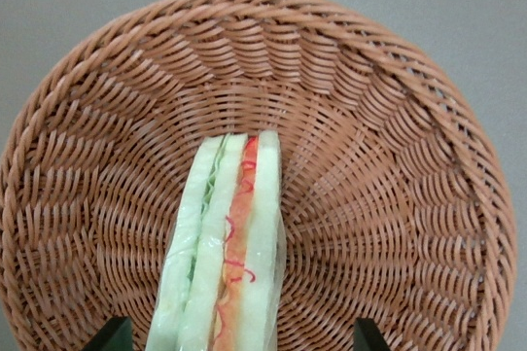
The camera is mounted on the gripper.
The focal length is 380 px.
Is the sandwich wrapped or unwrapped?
Wrapped in clear film

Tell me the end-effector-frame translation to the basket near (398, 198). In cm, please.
9.1 right, then 4.2 up, then 8.1 forward

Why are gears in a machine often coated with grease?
Grease reduces friction and wear between the gear teeth.

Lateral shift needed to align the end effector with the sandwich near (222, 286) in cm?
1.1 left

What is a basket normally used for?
Holding or carrying things

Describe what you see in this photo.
A round, brown woven basket rests on a plain grey surface. Inside it lies one sandwich with pale bread and green and orange-red layers. Two dark tips, probably the gripper's fingers, show at the bottom edge.

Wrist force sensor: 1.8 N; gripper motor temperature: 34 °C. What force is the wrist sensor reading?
The wrist force sensor reads 1.8 N.

